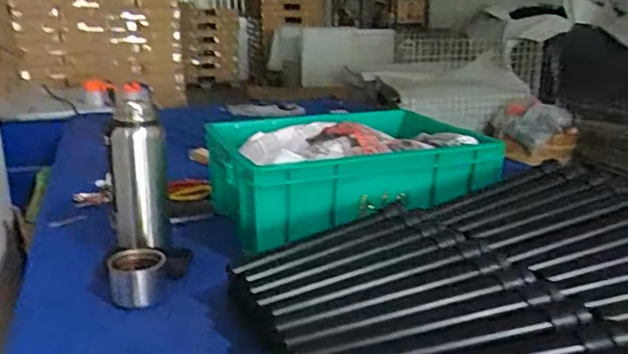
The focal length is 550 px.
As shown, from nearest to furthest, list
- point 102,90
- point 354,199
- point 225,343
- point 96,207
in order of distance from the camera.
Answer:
point 225,343 < point 354,199 < point 96,207 < point 102,90

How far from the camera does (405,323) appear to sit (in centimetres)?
48.4

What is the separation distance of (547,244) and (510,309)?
0.152 meters

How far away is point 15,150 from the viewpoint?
1699 millimetres

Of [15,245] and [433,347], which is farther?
[15,245]

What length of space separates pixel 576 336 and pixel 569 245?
0.578 feet

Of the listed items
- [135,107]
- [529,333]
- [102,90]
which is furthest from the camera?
[102,90]

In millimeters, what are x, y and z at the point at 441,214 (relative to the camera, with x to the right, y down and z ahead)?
(157, 47, 684)

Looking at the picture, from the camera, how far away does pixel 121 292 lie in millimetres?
624

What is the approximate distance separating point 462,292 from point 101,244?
1.842 feet

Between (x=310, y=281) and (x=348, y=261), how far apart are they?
0.175 ft

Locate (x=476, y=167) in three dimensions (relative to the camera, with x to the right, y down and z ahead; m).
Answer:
(0.240, -0.014, 0.818)

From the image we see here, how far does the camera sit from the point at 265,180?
2.265ft

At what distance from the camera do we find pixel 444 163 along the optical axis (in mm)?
785

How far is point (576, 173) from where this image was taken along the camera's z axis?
75.8cm

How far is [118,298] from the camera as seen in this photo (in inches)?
24.65

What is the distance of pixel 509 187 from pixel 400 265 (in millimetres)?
255

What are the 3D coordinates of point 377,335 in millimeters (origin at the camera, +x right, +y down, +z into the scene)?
(54, 135, 469)

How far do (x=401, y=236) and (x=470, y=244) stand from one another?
0.259 ft

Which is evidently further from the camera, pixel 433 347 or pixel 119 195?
pixel 119 195

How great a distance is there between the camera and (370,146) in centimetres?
82.8

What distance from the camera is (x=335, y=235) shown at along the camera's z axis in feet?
2.150

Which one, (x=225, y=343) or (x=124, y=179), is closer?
(x=225, y=343)
